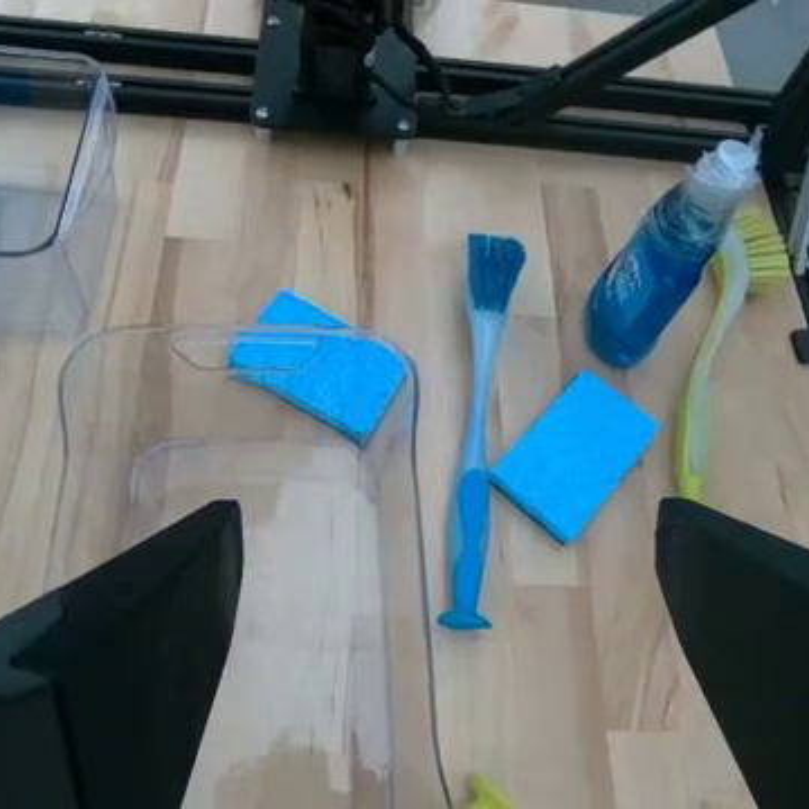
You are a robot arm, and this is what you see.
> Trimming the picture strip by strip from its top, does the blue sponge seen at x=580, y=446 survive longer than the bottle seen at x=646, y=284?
Yes
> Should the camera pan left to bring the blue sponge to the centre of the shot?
No
